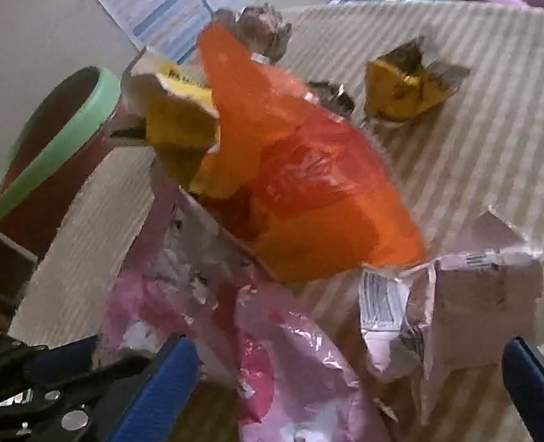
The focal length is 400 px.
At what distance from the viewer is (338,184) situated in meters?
0.134

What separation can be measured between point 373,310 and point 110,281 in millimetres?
202

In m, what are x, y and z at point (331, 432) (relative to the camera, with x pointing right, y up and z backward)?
(0.016, -0.064, -0.106)

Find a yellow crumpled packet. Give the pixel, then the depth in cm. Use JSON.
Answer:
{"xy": [407, 89], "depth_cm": 18.2}

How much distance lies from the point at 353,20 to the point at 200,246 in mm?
251

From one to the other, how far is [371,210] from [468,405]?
0.079 m

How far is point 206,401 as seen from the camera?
0.171 meters

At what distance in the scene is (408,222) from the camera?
5.76 inches

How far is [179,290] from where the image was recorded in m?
0.138

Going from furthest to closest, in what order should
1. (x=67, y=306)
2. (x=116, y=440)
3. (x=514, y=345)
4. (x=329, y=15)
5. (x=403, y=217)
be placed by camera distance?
1. (x=329, y=15)
2. (x=67, y=306)
3. (x=403, y=217)
4. (x=514, y=345)
5. (x=116, y=440)

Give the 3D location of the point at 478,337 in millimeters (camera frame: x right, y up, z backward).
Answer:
(66, -38, -111)

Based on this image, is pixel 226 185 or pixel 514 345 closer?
pixel 514 345

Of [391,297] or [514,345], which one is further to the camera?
[391,297]

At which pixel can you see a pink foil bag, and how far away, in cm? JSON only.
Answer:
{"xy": [310, 435], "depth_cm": 10.7}

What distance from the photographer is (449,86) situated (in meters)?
0.180

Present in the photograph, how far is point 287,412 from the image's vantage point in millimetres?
114

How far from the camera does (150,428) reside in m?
0.082

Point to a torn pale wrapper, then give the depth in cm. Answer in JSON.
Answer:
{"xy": [458, 307], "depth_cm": 10.9}

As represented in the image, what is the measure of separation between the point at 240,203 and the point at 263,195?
12 millimetres

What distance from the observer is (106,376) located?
0.150 meters
